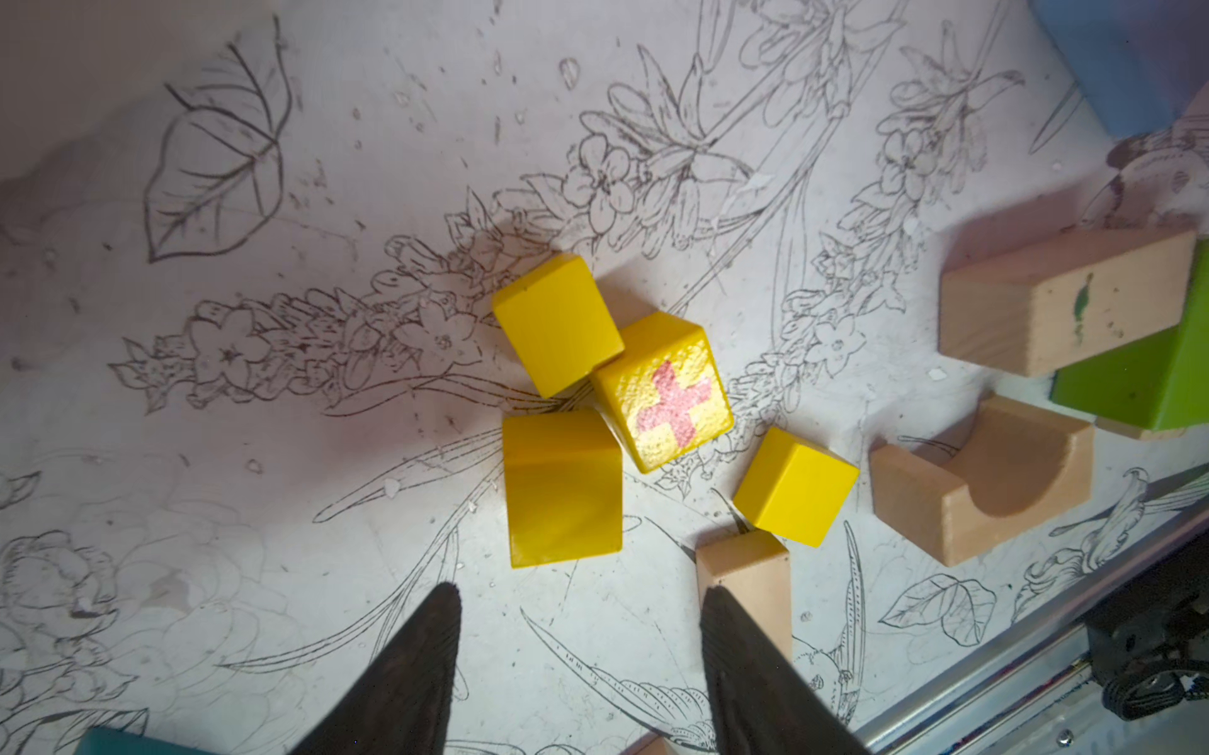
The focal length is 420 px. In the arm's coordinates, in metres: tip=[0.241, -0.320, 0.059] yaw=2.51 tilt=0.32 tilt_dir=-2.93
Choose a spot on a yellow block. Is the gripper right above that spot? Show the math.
Yellow block: at (661, 391)
Where the gripper would land: (569, 556)
Gap right in the image ≈ 0.024 m
Gap up in the image ≈ 0.041 m
Image right, in the arm's axes = (cos(yaw), sin(yaw)) = (cos(2.51), sin(2.51)) = (-0.807, 0.590)
Image up, in the arm's axes = (-sin(yaw), cos(yaw)) = (-0.590, -0.807)
Move = gap right × image right + gap up × image up = 0.024 × (-0.807, 0.590) + 0.041 × (-0.590, -0.807) = (-0.044, -0.019) m
Goal = tip + move = (0.241, -0.320) + (-0.044, -0.019) = (0.197, -0.339) m
Distance to move = √((-0.044)² + (-0.019)²) = 0.048 m
Lined up (within 0.02 m)? 0.048 ≥ 0.02, so no
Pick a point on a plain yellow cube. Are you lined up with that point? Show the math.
Plain yellow cube: at (800, 480)
Where the gripper would land: (569, 556)
Gap right in the image ≈ 0.081 m
Gap up in the image ≈ 0.005 m
Image right, in the arm's axes = (cos(yaw), sin(yaw)) = (cos(2.51), sin(2.51)) = (-0.807, 0.590)
Image up, in the arm's axes = (-sin(yaw), cos(yaw)) = (-0.590, -0.807)
Move = gap right × image right + gap up × image up = 0.081 × (-0.807, 0.590) + 0.005 × (-0.590, -0.807) = (-0.068, 0.044) m
Goal = tip + move = (0.241, -0.320) + (-0.068, 0.044) = (0.173, -0.276) m
Distance to move = √((-0.068)² + 0.044²) = 0.081 m
Lined up (within 0.02 m)? 0.081 ≥ 0.02, so no
